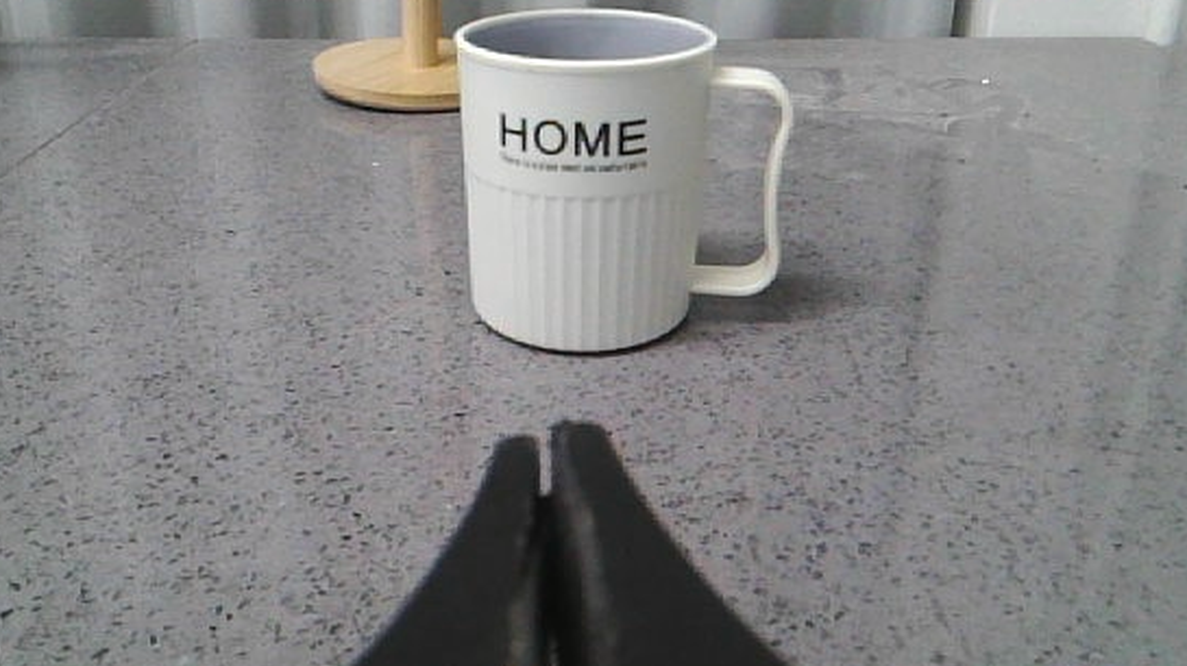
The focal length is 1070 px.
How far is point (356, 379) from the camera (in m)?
0.328
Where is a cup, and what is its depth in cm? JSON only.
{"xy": [584, 179], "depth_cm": 31.8}
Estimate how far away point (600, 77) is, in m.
0.304
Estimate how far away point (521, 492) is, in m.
0.097
